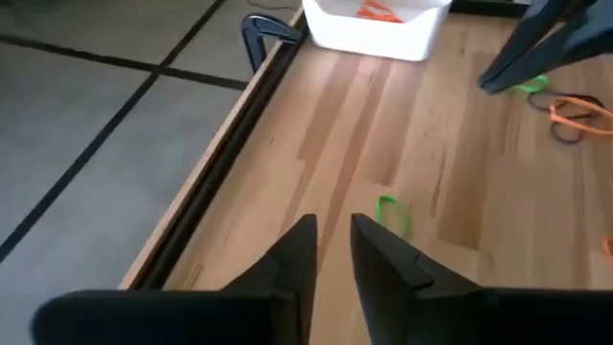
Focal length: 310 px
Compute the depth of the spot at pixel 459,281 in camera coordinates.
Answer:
62 mm
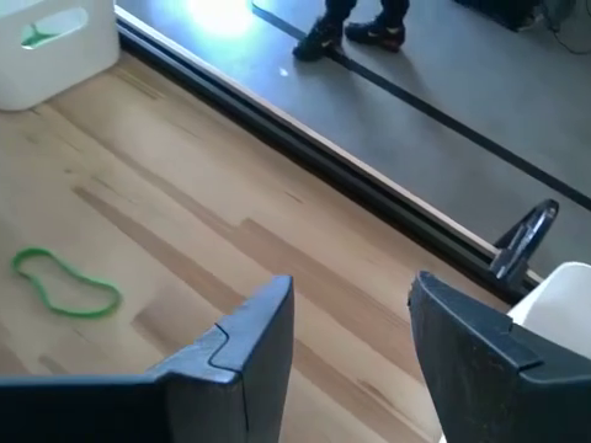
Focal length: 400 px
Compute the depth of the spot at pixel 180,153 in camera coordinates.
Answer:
344 mm
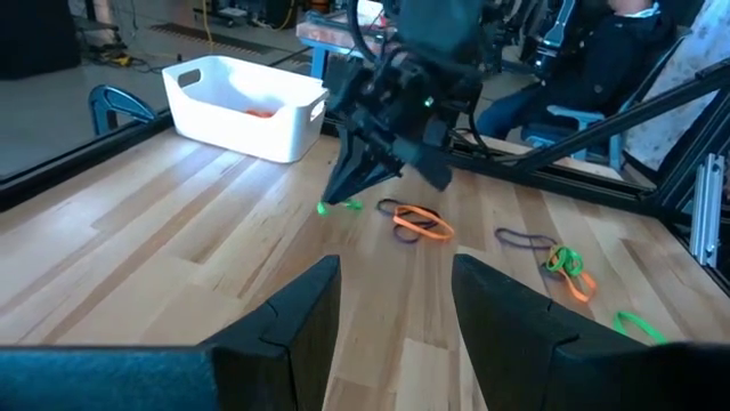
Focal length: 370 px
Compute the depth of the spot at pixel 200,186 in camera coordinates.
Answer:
407 mm
